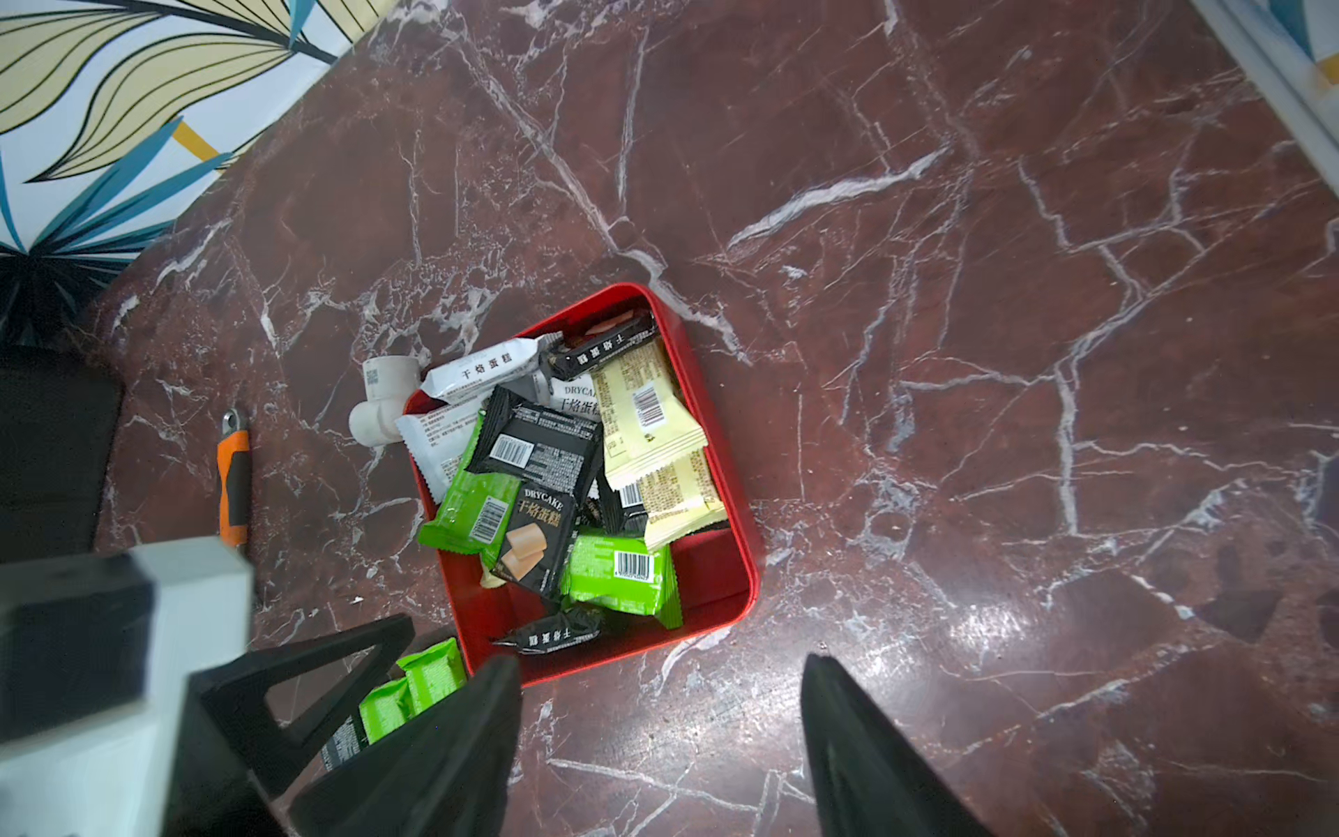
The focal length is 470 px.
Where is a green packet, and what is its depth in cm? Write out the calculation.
Pixel: (621, 577)
Opposite edges: (568, 559), (678, 590)
Span in pixels = √((678 − 568)² + (590 − 559)²) = 114 px
Physical span ≈ 7.1 cm
Depth = focal length × physical span / span in pixels = 470 × 7.1 / 114 = 29.3 cm
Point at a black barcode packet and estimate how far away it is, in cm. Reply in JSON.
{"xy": [537, 443], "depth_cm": 28.6}
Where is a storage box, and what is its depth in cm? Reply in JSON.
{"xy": [718, 556], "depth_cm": 29.9}
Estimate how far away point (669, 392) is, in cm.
25.2
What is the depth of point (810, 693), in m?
0.09
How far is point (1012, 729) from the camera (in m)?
0.25
